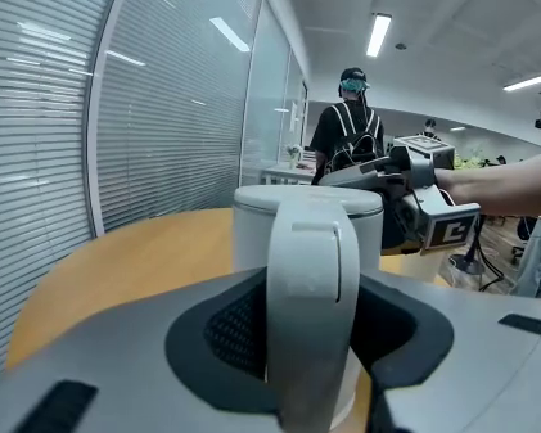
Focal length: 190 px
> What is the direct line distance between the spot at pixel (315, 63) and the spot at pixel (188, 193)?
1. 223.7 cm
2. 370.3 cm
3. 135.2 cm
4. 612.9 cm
2
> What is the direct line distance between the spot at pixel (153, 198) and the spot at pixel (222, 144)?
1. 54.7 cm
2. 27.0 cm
1
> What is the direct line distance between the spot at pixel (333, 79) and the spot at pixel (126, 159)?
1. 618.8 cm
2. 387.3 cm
2
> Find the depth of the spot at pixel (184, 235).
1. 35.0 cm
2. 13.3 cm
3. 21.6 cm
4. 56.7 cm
4
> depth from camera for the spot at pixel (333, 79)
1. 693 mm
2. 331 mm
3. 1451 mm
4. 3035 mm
4
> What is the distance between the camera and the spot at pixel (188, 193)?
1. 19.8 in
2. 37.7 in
2
